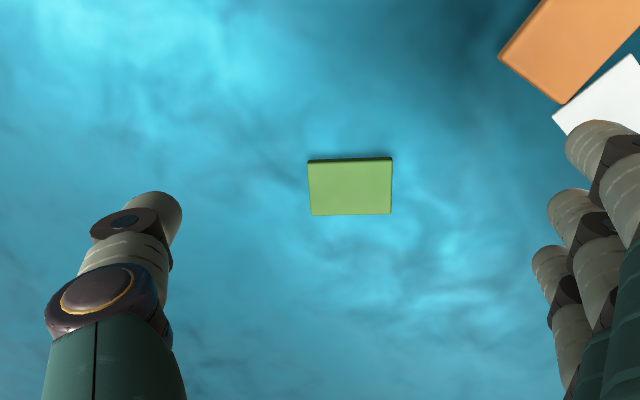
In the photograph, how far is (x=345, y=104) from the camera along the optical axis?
10.73 inches

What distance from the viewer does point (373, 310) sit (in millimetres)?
366

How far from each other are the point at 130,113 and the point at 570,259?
1.032 ft

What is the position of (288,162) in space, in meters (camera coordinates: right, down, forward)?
(-0.027, -0.032, 0.298)

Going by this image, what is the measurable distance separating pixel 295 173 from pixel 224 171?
62mm

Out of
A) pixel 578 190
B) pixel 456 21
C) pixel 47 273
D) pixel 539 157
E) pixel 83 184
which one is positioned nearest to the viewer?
pixel 578 190

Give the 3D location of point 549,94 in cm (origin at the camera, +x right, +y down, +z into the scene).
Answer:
(16.2, -7.4, 24.8)

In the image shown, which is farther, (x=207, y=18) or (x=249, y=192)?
(x=249, y=192)

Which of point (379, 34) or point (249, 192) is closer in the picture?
point (379, 34)

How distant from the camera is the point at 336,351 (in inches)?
15.67

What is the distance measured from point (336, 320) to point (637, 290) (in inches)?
12.75

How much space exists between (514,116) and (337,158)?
0.139 m

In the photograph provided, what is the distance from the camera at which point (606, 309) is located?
0.375 ft

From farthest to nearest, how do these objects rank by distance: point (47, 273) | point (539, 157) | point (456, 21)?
point (47, 273)
point (539, 157)
point (456, 21)

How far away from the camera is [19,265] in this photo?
1.222 ft

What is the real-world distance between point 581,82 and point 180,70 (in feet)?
0.947

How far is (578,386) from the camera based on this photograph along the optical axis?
10.2 cm

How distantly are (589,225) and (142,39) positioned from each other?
0.301 metres

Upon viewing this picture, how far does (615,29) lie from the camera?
0.226 metres

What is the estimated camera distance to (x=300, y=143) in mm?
289

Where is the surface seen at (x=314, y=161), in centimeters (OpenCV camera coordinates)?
(-0.5, -3.2, 28.9)

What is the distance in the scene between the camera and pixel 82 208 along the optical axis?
33.4 centimetres

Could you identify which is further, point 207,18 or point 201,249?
point 201,249
